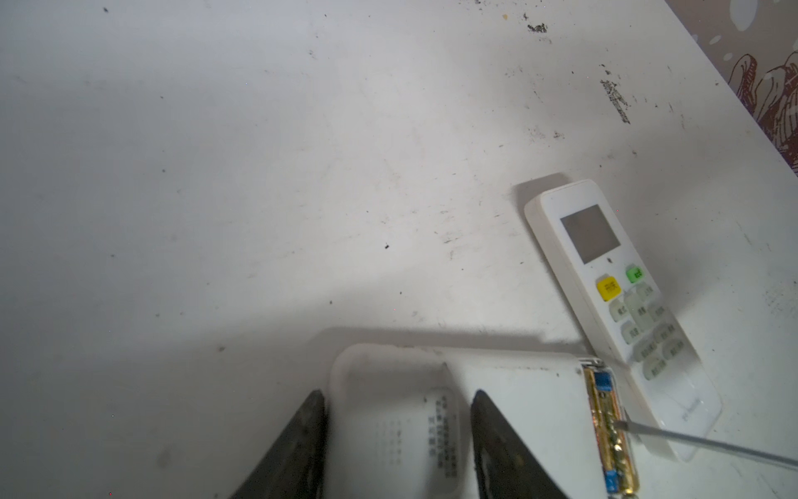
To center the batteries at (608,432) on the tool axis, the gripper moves 9.2 cm to the right and 3.4 cm down.
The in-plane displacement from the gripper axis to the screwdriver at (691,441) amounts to 13.6 cm to the right and 4.6 cm down.
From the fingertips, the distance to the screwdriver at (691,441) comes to 14.4 cm.
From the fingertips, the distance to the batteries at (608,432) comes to 9.8 cm.
